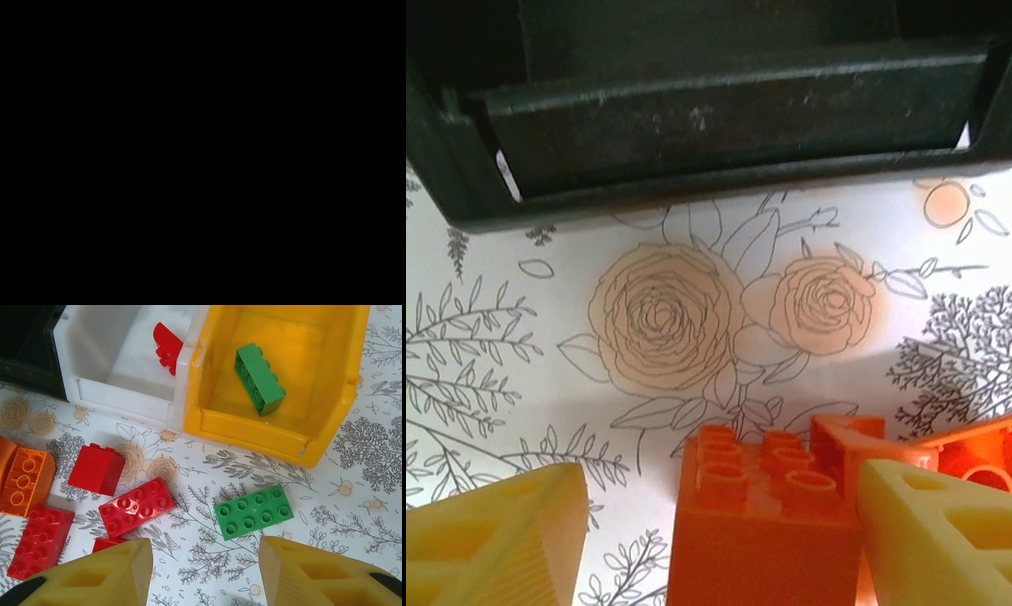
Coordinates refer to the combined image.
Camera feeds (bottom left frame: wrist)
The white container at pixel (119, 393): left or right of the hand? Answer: left
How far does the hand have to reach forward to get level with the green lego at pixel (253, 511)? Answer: Something like 10.1 cm.
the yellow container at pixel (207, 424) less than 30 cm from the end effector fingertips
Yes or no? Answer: Yes.
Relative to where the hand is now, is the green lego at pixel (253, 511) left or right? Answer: The answer is right.
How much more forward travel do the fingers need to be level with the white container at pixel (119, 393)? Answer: 15.6 cm ahead.
